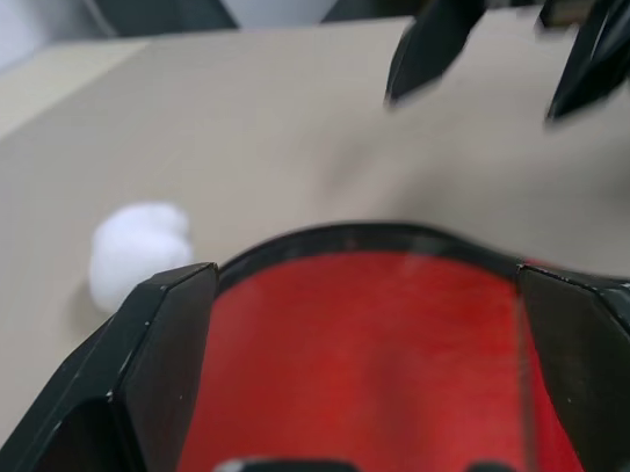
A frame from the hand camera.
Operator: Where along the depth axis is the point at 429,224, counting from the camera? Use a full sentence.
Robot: Seen from the camera, the point at 429,224 lies at a depth of 26.1 cm.
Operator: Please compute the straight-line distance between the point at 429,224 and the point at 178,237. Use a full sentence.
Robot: A straight line from the point at 429,224 to the point at 178,237 would be 13.9 cm long.
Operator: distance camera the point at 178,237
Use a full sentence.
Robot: In this image, the depth of the point at 178,237 is roughly 24.6 cm.
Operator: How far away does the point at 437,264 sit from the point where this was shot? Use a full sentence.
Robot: The point at 437,264 has a depth from the camera of 22.1 cm.
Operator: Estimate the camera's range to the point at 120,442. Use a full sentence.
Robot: From the viewpoint of this photo, the point at 120,442 is 6.0 cm away.
